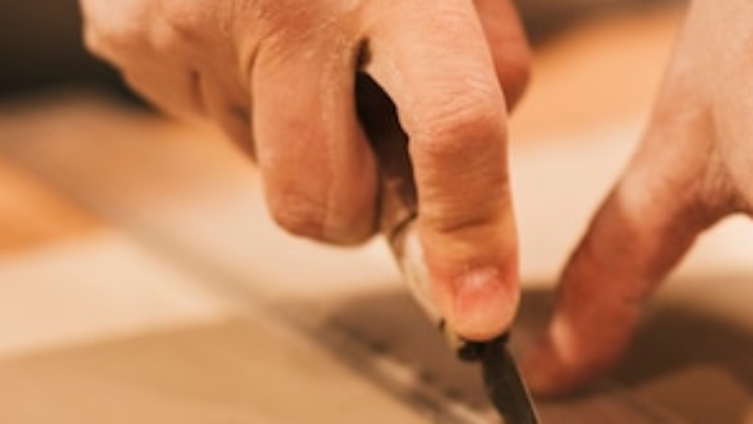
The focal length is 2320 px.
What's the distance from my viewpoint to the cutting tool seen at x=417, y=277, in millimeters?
408

